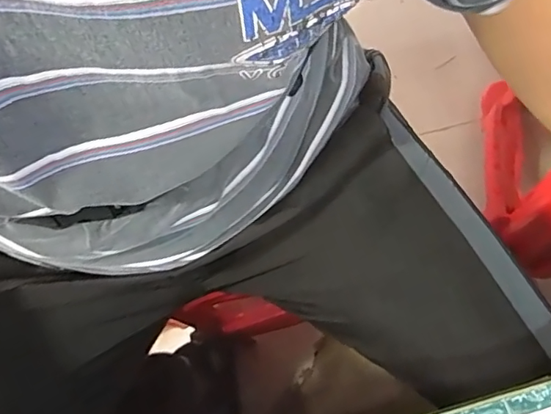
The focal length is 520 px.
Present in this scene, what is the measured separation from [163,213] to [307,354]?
2.587ft

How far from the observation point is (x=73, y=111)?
0.890ft

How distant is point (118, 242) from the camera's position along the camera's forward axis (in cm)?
36.4

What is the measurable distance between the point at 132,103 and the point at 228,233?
16.0 centimetres

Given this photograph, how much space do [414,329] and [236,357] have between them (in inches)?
24.93

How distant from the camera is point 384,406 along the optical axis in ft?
3.60

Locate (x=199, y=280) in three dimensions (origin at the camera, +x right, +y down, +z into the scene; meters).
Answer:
(-0.064, 0.065, 0.495)

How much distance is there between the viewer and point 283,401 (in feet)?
3.65

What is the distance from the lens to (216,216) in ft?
1.25

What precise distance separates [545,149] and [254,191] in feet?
2.85

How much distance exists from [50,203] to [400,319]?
300 mm

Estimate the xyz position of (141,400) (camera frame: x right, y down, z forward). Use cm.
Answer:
(-19.9, 30.2, 88.7)

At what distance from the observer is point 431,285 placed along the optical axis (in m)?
0.46

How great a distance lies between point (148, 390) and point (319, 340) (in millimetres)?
335

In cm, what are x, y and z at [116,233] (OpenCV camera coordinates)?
(-9.9, 1.6, 36.3)

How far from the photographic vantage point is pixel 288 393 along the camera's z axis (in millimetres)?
1105

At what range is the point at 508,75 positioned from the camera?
348 mm

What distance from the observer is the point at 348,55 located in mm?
453
